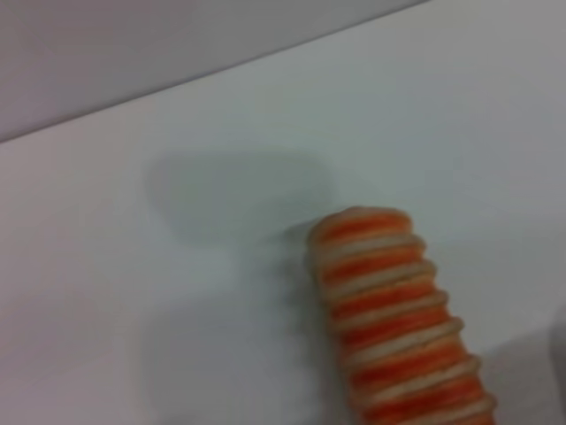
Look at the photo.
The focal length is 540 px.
the surface at (94,233) camera depth	30 centimetres
estimated depth of the surface at (418,31)	35 centimetres
farther object (the surface at (298,296) | the surface at (328,64))	the surface at (328,64)
